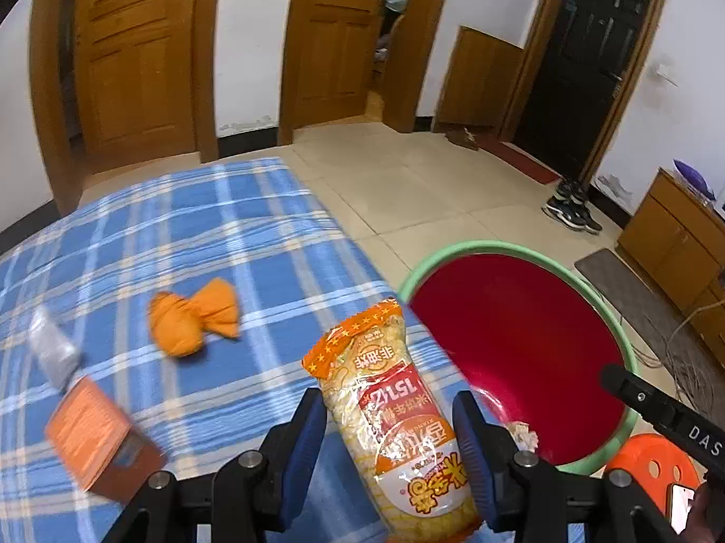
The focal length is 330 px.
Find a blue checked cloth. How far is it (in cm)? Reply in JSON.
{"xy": [242, 222], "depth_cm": 26.7}
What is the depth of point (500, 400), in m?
0.472
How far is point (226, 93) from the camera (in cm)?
119.7
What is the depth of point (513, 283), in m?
0.355
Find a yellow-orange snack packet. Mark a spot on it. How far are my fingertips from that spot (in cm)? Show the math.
Where the fingertips would meet: at (392, 398), depth ≈ 13.1 cm
Yellow-orange snack packet: at (398, 437), depth ≈ 10.6 cm
Ahead = object depth − fingertip depth = 10.6 − 13.1 = -2.5 cm
Right of the fingertips ≈ 0.2 cm
Down from the fingertips ≈ 0.8 cm
Total distance = √(ahead² + right² + down²) = √((-2.5)² + 0.2² + 0.8²) = 2.6 cm
